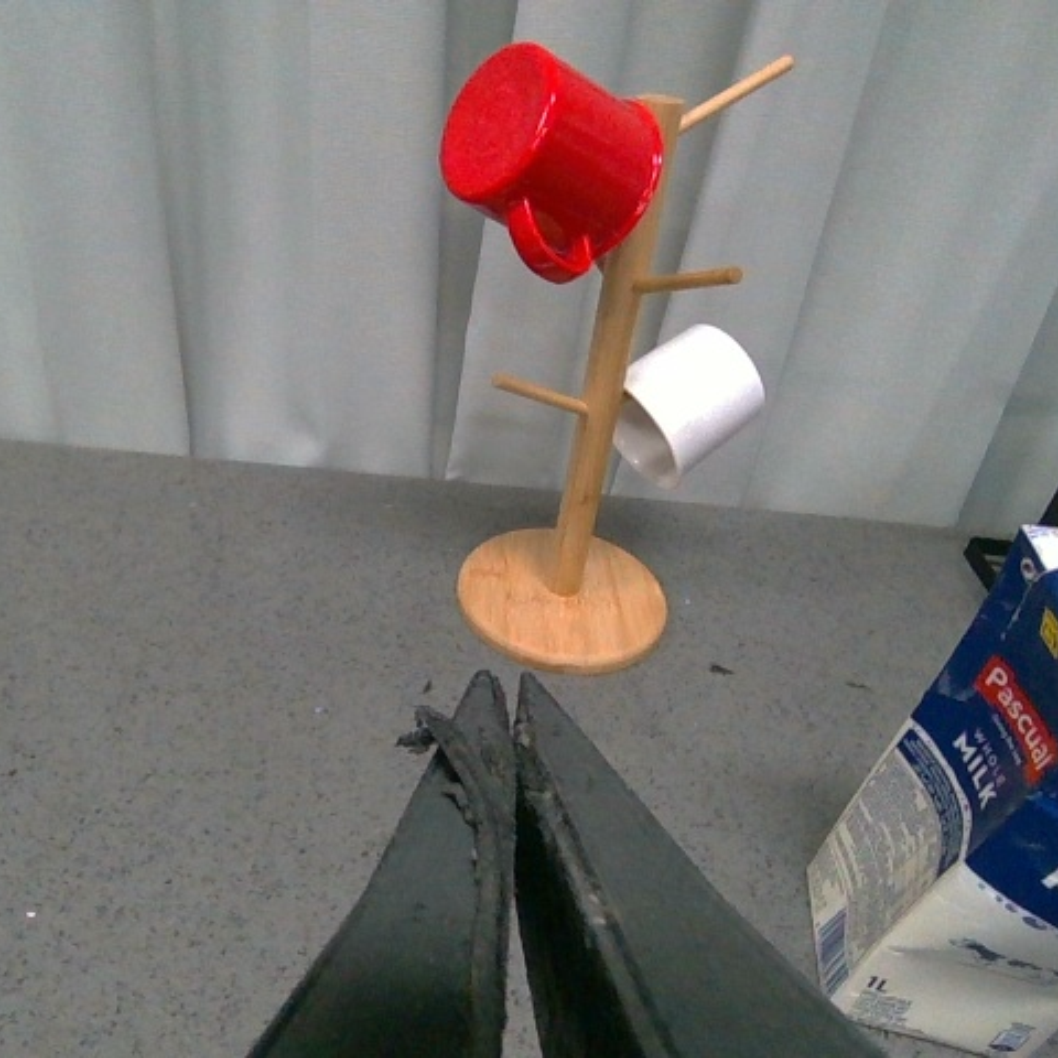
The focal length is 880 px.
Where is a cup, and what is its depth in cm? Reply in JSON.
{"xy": [693, 391], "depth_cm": 47.2}
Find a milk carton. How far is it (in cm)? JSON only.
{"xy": [964, 880], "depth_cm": 28.8}
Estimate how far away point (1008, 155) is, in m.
0.523
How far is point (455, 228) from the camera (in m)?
0.582
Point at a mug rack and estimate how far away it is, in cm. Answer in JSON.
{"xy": [556, 596], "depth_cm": 55.1}
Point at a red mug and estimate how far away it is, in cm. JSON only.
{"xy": [556, 155], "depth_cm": 35.0}
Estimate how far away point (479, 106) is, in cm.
37.0
